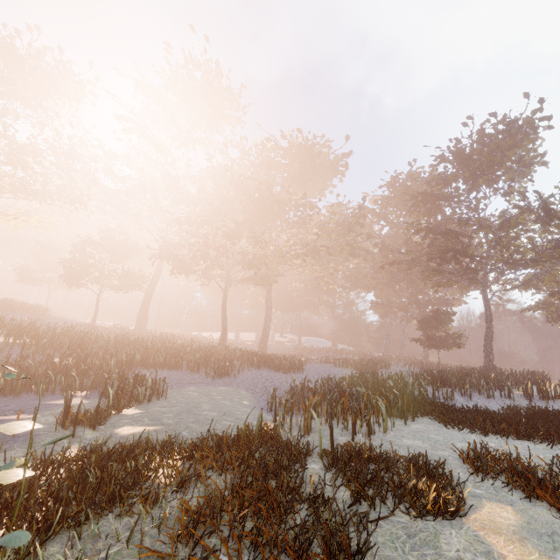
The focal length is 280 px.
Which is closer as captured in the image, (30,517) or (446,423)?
(30,517)

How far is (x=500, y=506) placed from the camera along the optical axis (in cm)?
496

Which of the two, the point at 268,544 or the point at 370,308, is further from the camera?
the point at 370,308

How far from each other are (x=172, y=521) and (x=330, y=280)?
5199cm

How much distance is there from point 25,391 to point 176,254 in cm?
2131

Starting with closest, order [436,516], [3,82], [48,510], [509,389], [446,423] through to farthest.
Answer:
1. [48,510]
2. [436,516]
3. [446,423]
4. [509,389]
5. [3,82]

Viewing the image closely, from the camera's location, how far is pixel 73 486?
4574mm

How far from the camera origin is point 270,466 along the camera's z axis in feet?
18.2

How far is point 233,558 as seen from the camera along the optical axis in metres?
3.55

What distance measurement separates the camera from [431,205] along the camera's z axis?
34719 mm

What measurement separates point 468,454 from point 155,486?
23.6 ft

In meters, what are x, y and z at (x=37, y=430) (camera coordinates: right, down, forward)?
(-6.65, 4.14, 7.67)

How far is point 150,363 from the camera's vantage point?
19.1m

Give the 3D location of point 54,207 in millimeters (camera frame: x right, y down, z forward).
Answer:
(-25976, -8323, 32281)

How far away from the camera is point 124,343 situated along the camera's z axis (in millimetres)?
23125

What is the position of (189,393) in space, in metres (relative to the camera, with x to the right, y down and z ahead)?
(-4.88, 6.10, 15.08)

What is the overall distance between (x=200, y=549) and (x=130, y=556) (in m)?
0.86

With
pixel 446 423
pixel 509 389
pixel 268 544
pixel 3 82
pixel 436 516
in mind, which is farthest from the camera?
pixel 3 82

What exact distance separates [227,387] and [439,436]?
40.3 ft

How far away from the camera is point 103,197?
36.5m

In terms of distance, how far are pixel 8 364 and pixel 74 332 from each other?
27.3 feet

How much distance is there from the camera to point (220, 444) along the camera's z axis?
275 inches

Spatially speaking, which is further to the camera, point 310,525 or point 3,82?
point 3,82
